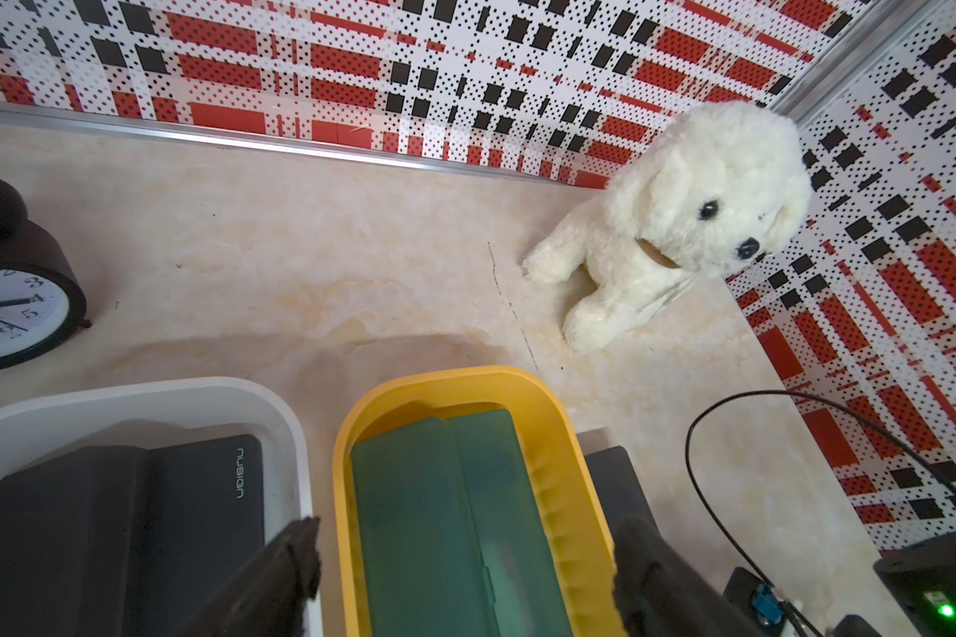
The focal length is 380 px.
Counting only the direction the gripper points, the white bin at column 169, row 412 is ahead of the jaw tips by 10.8 centimetres.
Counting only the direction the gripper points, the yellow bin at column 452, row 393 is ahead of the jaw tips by 16.3 centimetres.
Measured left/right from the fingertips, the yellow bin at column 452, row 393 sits 0.8 centimetres to the left.
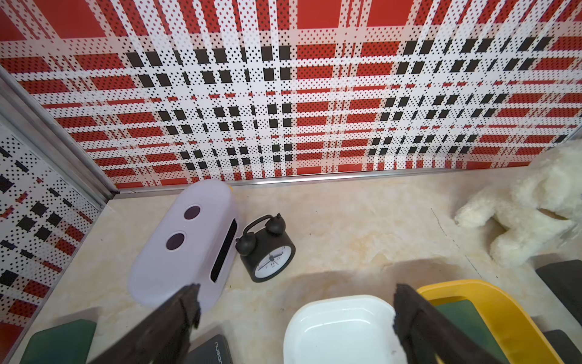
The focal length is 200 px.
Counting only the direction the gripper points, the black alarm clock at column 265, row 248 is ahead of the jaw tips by 17.7 centimetres.
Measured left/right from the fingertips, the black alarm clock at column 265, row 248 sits 4.4 centimetres to the left.
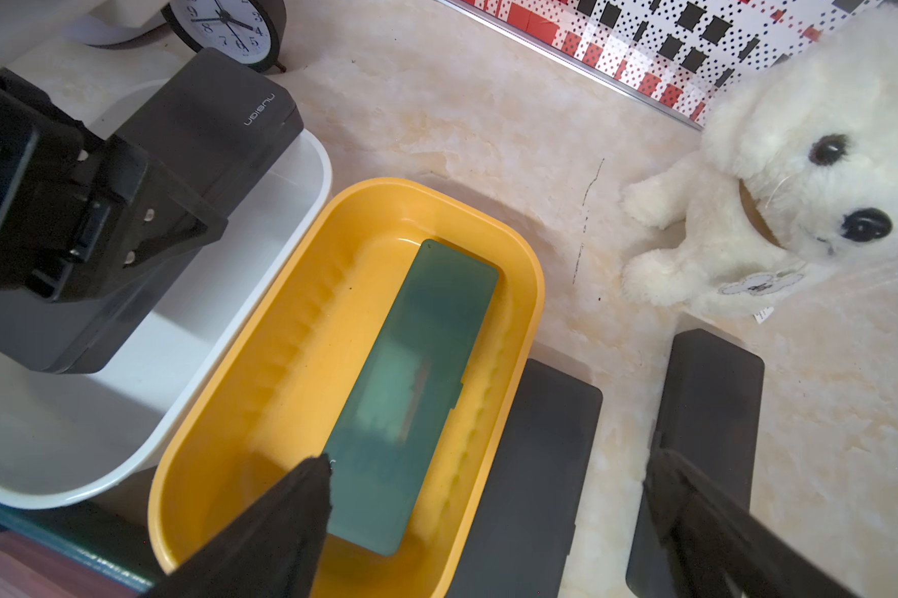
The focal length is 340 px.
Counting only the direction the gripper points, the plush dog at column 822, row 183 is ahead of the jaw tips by 11.6 centimetres.
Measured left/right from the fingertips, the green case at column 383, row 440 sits 7.1 centimetres to the left.
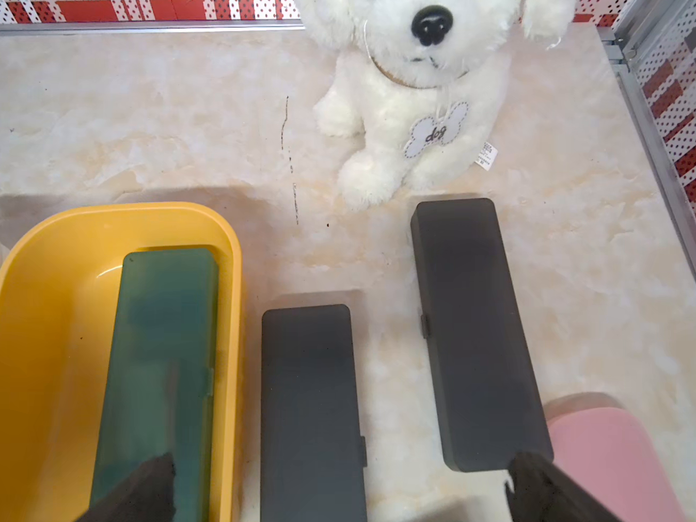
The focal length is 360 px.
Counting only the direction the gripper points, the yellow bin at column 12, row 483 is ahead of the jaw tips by 9.0 centimetres.
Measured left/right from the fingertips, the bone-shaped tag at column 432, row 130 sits 6.6 centimetres to the right.
